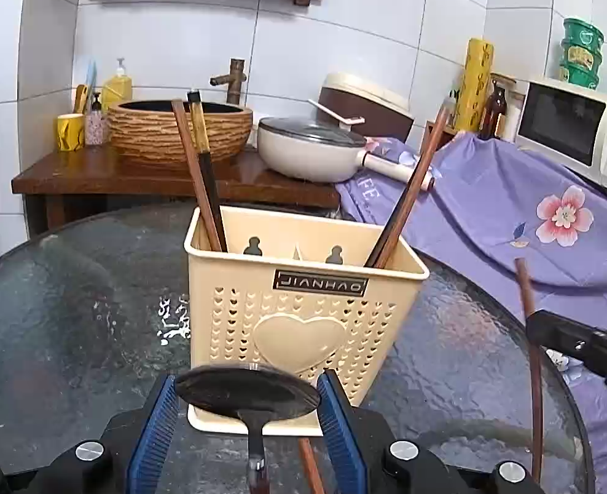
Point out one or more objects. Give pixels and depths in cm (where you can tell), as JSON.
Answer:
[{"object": "metal spoon", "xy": [248, 394], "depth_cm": 10.8}, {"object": "glass table", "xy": [35, 336]}, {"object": "cream utensil holder", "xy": [302, 323], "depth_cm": 21.8}]

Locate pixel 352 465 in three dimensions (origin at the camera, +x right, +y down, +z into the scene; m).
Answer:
(0.013, 0.049, 0.076)

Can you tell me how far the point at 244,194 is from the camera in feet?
2.79

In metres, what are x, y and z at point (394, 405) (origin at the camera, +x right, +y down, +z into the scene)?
(0.089, 0.145, 0.326)

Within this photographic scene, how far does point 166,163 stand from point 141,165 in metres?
0.07

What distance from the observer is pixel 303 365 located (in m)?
0.24

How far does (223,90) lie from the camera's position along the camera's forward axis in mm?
1153

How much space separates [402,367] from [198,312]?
0.26 m

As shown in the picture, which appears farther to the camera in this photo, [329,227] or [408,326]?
[408,326]

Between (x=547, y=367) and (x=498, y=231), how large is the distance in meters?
0.51

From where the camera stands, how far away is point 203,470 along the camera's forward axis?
22.7 centimetres

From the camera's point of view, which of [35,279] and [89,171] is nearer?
[35,279]

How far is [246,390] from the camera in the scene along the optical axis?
0.11m

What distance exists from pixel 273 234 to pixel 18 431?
0.25m

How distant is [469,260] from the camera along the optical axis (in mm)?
824

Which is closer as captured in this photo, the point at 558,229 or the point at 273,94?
the point at 558,229

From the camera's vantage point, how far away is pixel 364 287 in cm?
21.2

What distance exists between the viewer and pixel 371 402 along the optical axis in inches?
12.78
